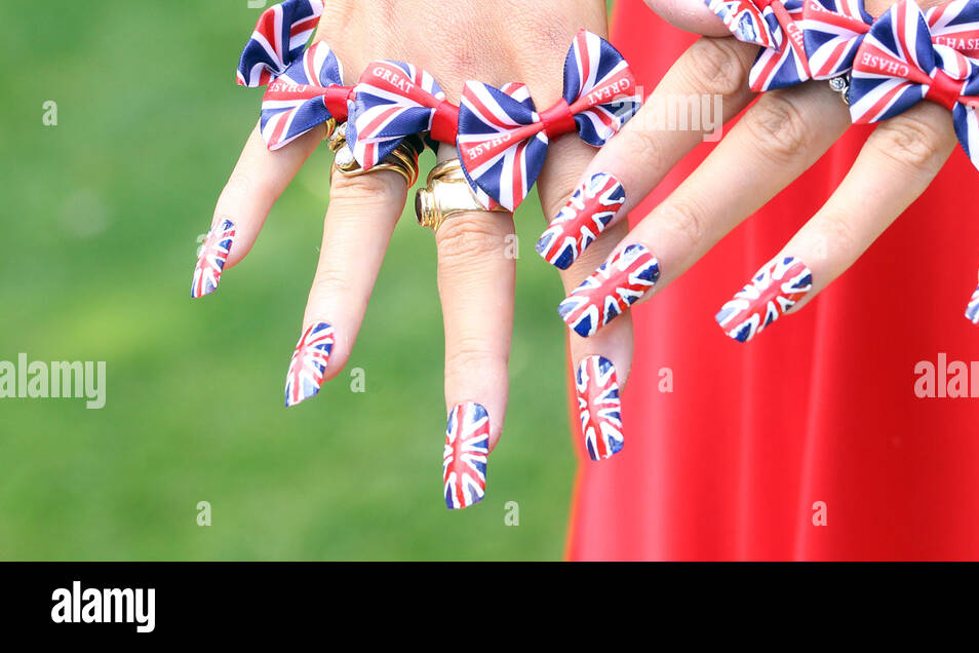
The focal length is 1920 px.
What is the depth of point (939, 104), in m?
0.425
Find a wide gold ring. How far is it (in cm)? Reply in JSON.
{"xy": [447, 195], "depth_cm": 46.1}
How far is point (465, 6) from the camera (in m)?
0.462
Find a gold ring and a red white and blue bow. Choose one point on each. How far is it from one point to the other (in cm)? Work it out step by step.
Gold ring: pixel (391, 162), depth ~ 46.2 cm
Red white and blue bow: pixel (950, 84), depth ~ 41.8 cm
Offset across the image ~ 12.9 cm
Depth offset = 46.2 - 41.8 = 4.4 cm
Straight-line distance = sqrt(offset across the image**2 + depth offset**2) = sqrt(12.9**2 + 4.4**2) = 13.6 cm
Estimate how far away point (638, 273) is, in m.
0.428
